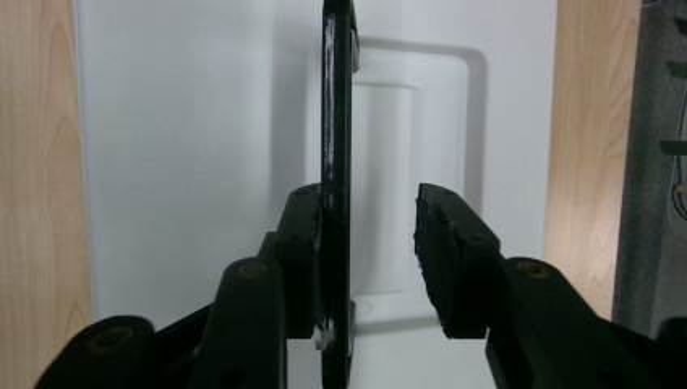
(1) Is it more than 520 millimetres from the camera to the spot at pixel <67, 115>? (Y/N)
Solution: N
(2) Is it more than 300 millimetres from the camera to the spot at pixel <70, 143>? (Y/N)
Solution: N
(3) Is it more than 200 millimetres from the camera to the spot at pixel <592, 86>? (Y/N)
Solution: Y
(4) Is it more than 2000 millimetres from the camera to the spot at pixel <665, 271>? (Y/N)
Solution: N
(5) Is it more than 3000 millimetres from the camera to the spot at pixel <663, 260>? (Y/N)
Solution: N
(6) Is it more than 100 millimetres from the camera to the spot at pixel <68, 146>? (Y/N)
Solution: Y
